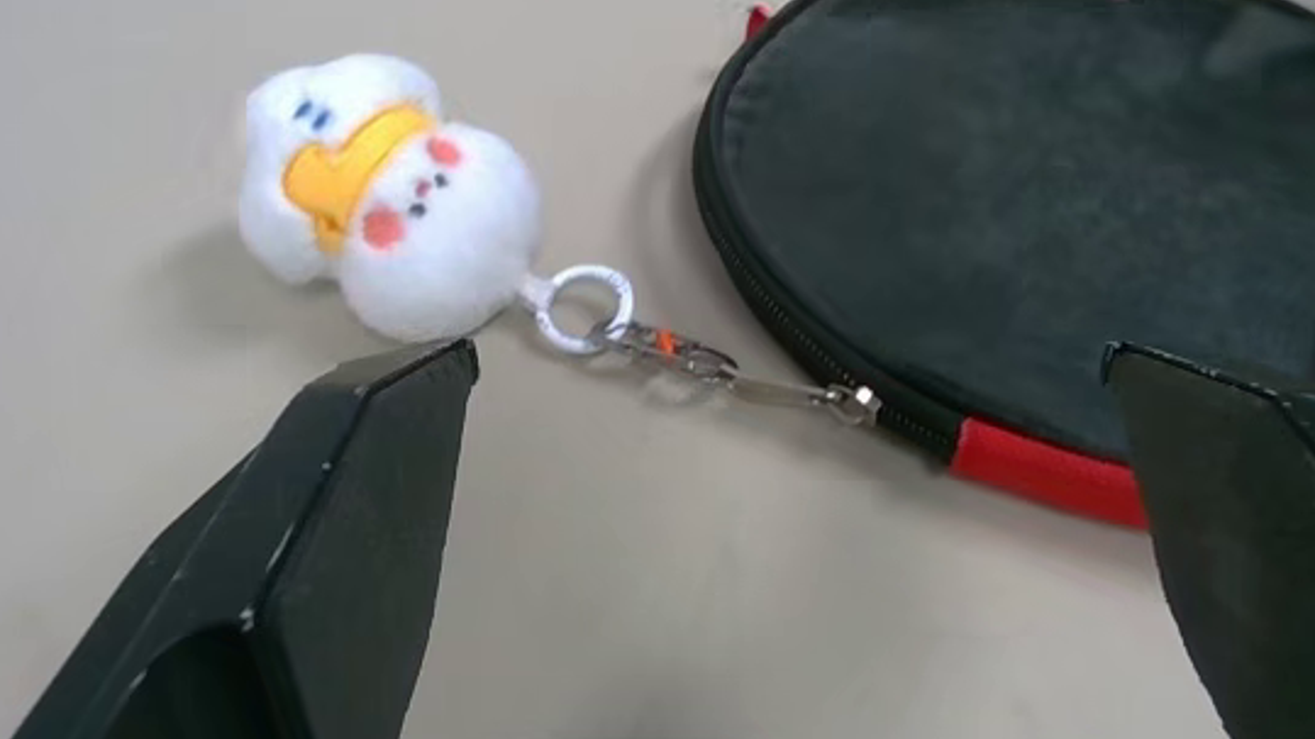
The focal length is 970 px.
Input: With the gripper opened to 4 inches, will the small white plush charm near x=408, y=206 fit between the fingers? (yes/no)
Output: yes
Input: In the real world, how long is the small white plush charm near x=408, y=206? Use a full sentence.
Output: Measured end to end, the small white plush charm near x=408, y=206 is approximately 2.7 inches.
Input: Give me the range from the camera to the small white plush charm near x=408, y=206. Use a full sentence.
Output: From the viewpoint of this photo, the small white plush charm near x=408, y=206 is 7.5 inches away.
